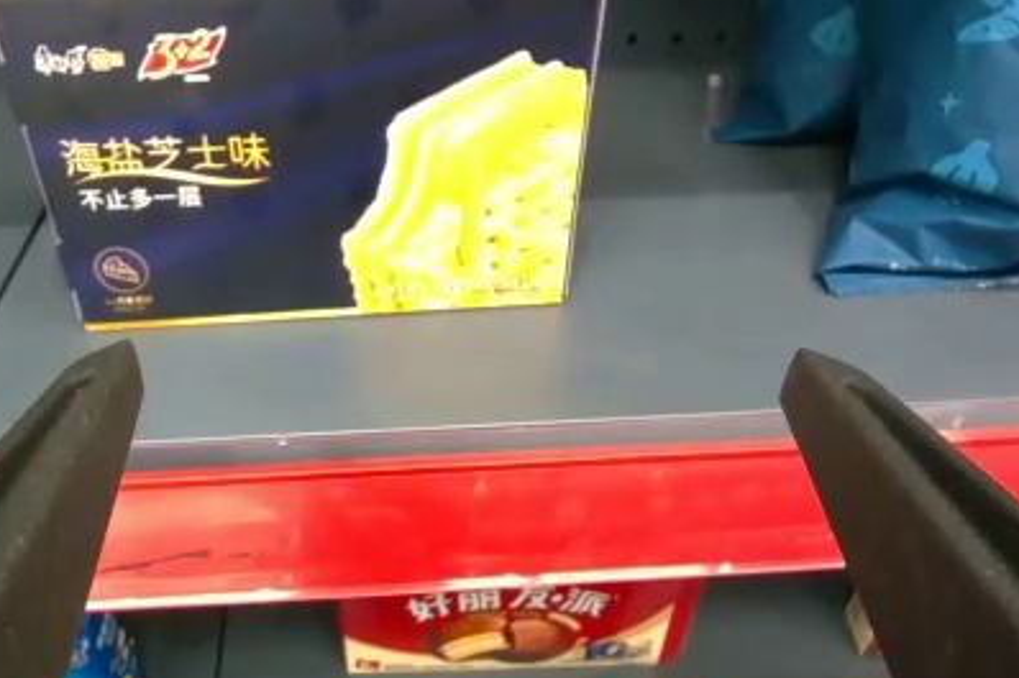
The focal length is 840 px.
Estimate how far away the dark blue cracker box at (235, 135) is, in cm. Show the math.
Real size ≈ 16.9 cm
Edge pixels: (29, 147), (586, 115)
Size in pixels = √((586 − 29)² + (147 − 115)²) = 558 px
Depth = focal length × real size ÷ size in pixels = 840 × 16.9 ÷ 558 = 25.4 cm
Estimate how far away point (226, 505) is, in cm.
23.6
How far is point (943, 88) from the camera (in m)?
0.26
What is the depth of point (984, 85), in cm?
25.4
